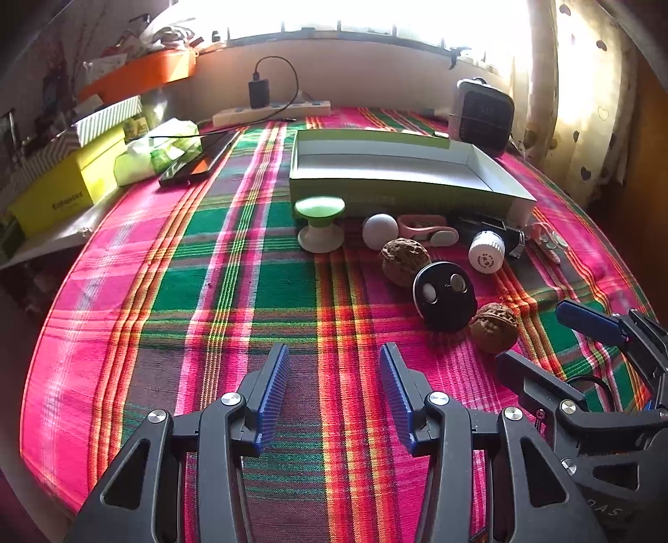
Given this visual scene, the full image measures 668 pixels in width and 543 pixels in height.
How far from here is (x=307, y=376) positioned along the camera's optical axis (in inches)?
4.78

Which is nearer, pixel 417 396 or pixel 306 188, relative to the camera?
pixel 417 396

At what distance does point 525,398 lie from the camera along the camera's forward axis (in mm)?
79

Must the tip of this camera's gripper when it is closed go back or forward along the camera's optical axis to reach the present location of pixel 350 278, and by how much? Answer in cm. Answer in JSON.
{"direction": "forward", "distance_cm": 3.3}

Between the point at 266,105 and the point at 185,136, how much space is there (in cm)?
23.5

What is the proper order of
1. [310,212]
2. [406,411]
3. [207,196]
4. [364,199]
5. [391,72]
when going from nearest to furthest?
1. [406,411]
2. [310,212]
3. [364,199]
4. [207,196]
5. [391,72]

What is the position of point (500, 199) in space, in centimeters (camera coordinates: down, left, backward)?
(-7.8, -15.2, -19.0)

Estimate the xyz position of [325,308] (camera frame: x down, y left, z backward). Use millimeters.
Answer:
(14, 5, -149)

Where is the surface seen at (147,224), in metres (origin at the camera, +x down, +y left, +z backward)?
(-0.060, 0.187, -0.204)

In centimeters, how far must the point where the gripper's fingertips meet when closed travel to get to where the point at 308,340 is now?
1.5

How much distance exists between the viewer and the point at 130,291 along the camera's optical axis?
15.0cm

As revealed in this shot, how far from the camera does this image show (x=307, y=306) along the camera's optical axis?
0.149 metres

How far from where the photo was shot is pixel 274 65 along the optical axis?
453mm

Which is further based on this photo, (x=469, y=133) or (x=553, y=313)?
(x=469, y=133)

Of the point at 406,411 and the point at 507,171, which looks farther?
the point at 507,171

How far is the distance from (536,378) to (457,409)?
0.050 metres

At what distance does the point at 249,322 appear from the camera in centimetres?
14.0

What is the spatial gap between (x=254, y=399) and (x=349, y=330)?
73 millimetres

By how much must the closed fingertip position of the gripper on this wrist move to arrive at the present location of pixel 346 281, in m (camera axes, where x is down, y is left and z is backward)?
(-0.037, -0.008, -0.031)

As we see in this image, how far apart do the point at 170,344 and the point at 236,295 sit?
5.2 cm

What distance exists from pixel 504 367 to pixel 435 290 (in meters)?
0.057

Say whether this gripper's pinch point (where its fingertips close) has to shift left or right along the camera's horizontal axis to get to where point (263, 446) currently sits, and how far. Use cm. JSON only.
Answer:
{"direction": "left", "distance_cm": 2.2}

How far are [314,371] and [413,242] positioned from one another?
0.303 feet

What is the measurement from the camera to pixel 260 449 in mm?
63

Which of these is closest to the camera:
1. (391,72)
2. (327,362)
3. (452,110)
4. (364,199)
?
(327,362)

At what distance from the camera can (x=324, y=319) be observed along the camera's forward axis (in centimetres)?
14.4

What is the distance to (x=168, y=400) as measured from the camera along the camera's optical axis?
4.14 inches
